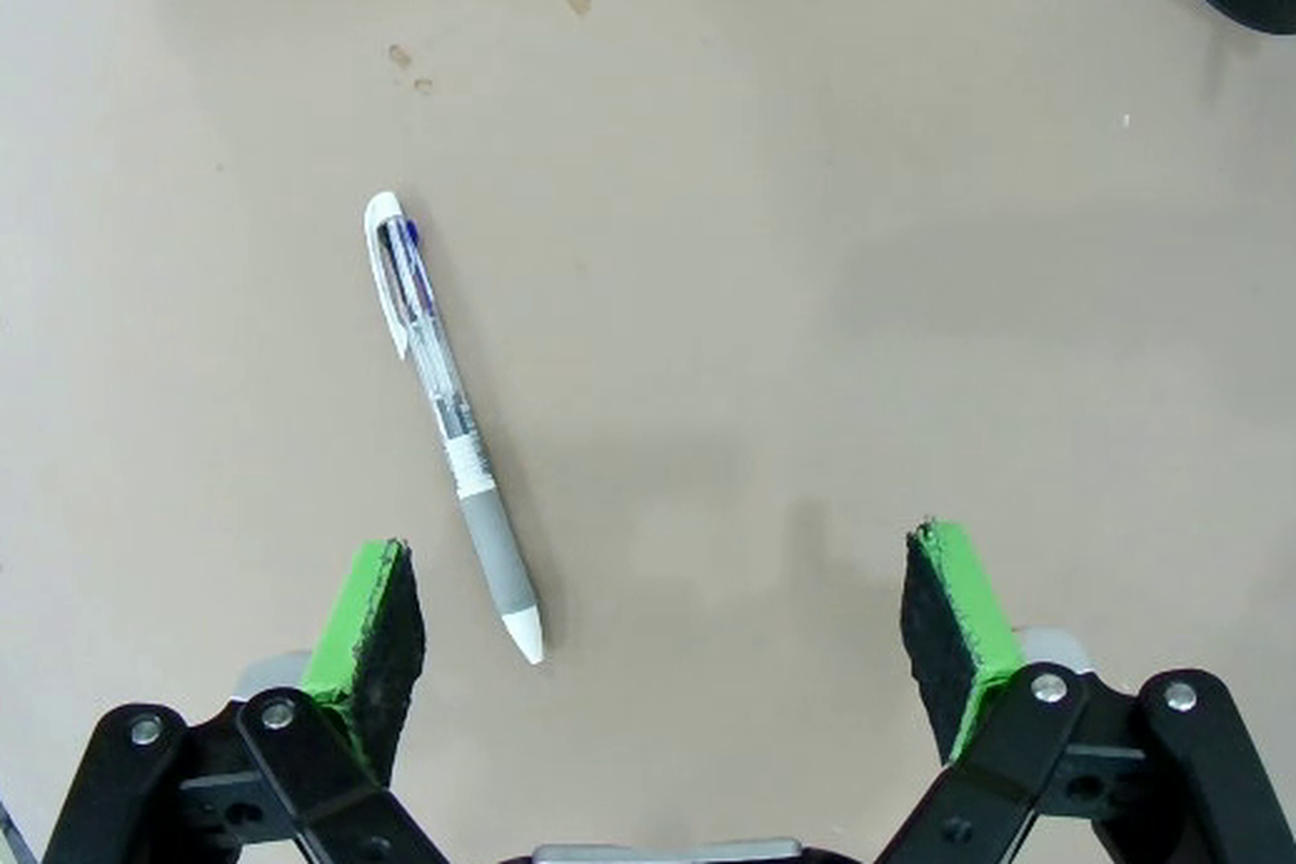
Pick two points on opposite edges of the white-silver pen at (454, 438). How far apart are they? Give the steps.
Actual span ~ 14.0 cm
Endpoints: (375, 196), (526, 659)
Span in pixels = sqrt((526 - 375)**2 + (659 - 196)**2) = 487 px
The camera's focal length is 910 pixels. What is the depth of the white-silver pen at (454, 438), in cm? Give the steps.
Distance from the camera = focal length * actual span / span in pixels = 910 * 14.0 / 487 = 26.2 cm
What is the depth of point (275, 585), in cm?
25.6
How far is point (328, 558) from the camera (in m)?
0.254
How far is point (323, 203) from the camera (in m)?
0.267
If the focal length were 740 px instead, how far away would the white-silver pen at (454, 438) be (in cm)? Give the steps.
Distance from the camera = focal length * actual span / span in pixels = 740 * 14.0 / 487 = 21.3 cm
